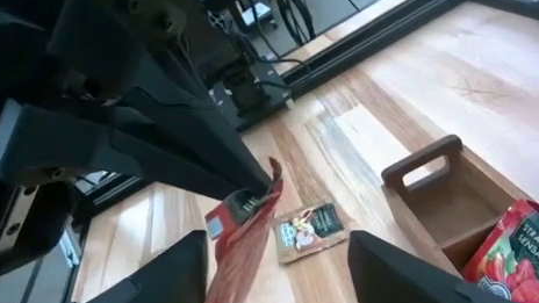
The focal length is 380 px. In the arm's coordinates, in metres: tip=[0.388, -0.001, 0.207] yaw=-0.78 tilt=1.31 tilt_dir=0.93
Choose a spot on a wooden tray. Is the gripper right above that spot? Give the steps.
Wooden tray: pixel (451, 204)
Spot straight below the gripper: below the picture
Gap right in the picture ≈ 0.091 m
Gap up in the picture ≈ 0.178 m
Picture right, in the arm's axes = (cos(yaw), sin(yaw)) = (cos(-0.78), sin(-0.78)) = (0.711, -0.703)
Picture up, in the arm's axes = (-sin(yaw), cos(yaw)) = (0.703, 0.711)
Move = gap right × picture right + gap up × picture up = 0.091 × (0.711, -0.703) + 0.178 × (0.703, 0.711) = (0.190, 0.063) m
Target = tip + move = (0.388, -0.001) + (0.190, 0.063) = (0.578, 0.062) m
Length of the move = √(0.190² + 0.063²) = 0.200 m
Lined up (within 0.02 m)? 0.200 ≥ 0.02, so no
